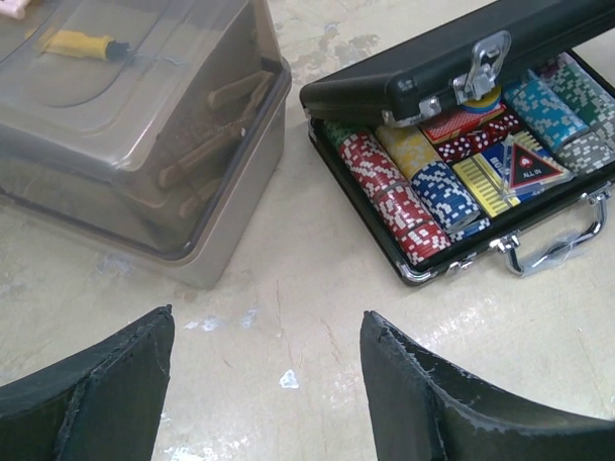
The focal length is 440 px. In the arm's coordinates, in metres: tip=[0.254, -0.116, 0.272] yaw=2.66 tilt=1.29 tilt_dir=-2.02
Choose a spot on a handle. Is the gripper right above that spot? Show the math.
Handle: at (543, 260)
Spot straight below the gripper: (307, 399)
Error right in the image ≈ 0.224 m
Error up in the image ≈ 0.119 m
Image right, in the arm's axes = (cos(yaw), sin(yaw)) = (cos(2.66), sin(2.66)) = (-0.886, 0.463)
Image up, in the arm's axes = (-sin(yaw), cos(yaw)) = (-0.463, -0.886)
Move = error right × image right + error up × image up = 0.224 × (-0.886, 0.463) + 0.119 × (-0.463, -0.886) = (-0.254, -0.002) m
Target = tip + move = (0.254, -0.116) + (-0.254, -0.002) = (0.000, -0.118) m
Distance to move = √((-0.254)² + (-0.002)²) = 0.254 m
Lined up (within 0.02 m)? 0.254 ≥ 0.02, so no
